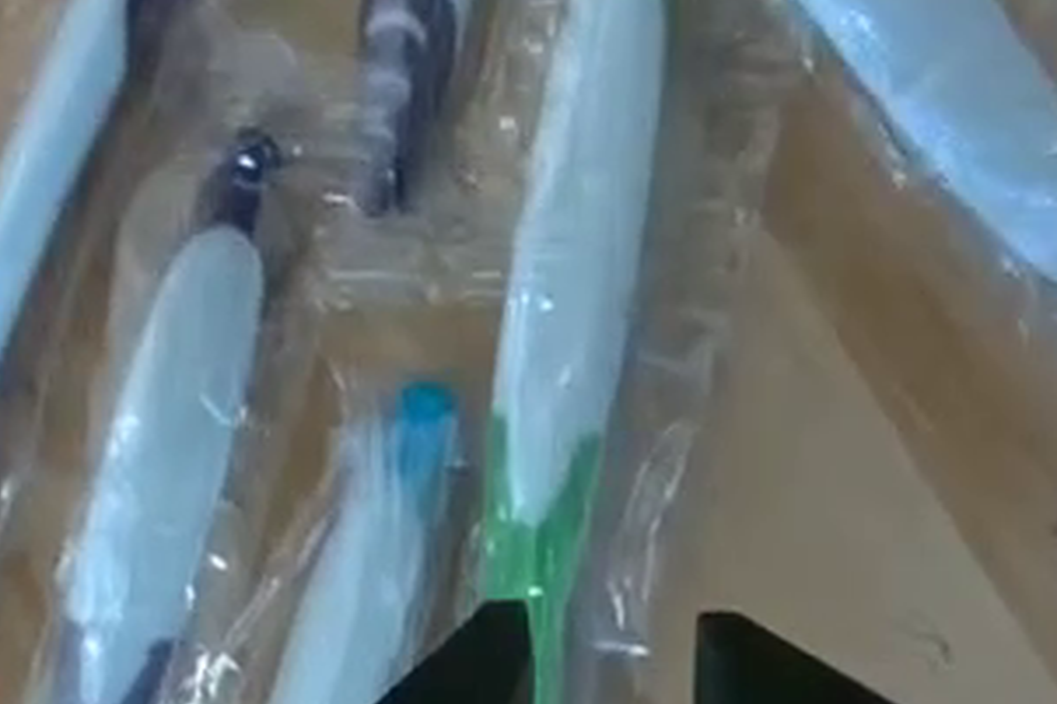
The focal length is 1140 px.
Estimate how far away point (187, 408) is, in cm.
12.9
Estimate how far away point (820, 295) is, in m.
0.13
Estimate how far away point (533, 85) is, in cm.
12.2
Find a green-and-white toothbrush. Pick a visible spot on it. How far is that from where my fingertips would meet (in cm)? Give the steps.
Where the fingertips would meet: at (615, 654), depth ≈ 11.0 cm
Green-and-white toothbrush: at (572, 271), depth ≈ 12.1 cm
Forward = object depth - fingertip depth = 12.1 - 11.0 = 1.1 cm
Right of the fingertips ≈ -0.4 cm
Down from the fingertips ≈ -3.9 cm
Total distance = √(forward² + right² + down²) = √(1.1² + (-0.4)² + (-3.9)²) = 4.1 cm
